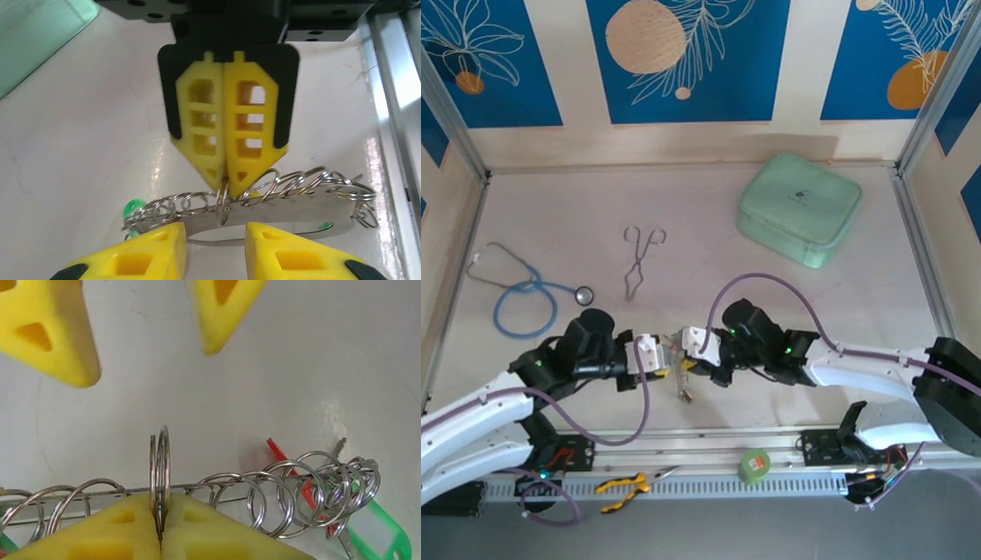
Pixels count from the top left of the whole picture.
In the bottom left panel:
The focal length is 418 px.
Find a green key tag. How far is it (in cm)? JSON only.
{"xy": [376, 547], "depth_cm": 17.5}
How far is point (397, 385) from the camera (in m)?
0.224
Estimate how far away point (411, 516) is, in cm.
19.1
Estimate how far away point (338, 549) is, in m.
0.183
